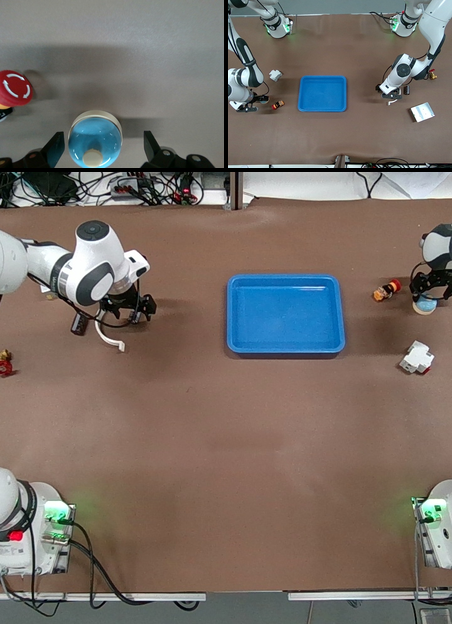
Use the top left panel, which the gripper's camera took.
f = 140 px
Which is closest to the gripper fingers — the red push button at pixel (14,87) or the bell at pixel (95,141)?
The bell, it's closer.

